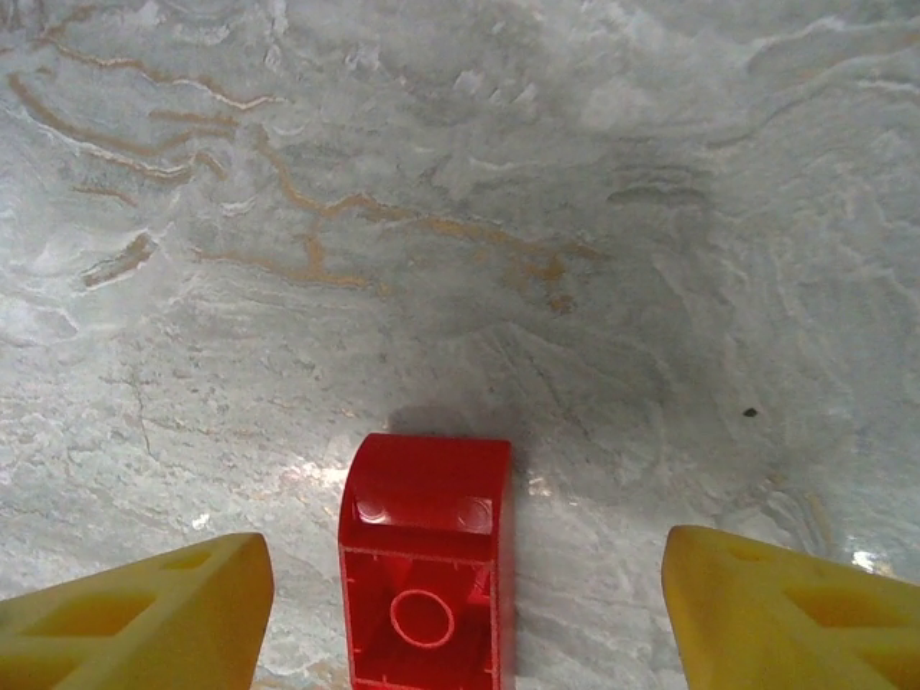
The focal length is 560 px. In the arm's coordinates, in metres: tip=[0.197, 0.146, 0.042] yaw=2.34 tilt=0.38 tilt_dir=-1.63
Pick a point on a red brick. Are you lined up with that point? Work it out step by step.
Red brick: at (424, 575)
Spot straight below the gripper: (484, 525)
Offset right in the image ≈ -0.012 m
Offset up in the image ≈ -0.012 m
Image right, in the arm's axes = (cos(yaw), sin(yaw)) = (cos(2.34), sin(2.34)) = (-0.696, 0.718)
Image up, in the arm's axes = (-sin(yaw), cos(yaw)) = (-0.718, -0.696)
Move = offset right · image right + offset up · image up = -0.012 · (-0.696, 0.718) + (-0.012) · (-0.718, -0.696) = (0.017, 0.000) m
New position = tip + move = (0.197, 0.146) + (0.017, 0.000) = (0.214, 0.146) m
Distance to move = √(0.017² + 0.000²) = 0.017 m
Lined up (within 0.02 m)? 0.017 < 0.02, so yes
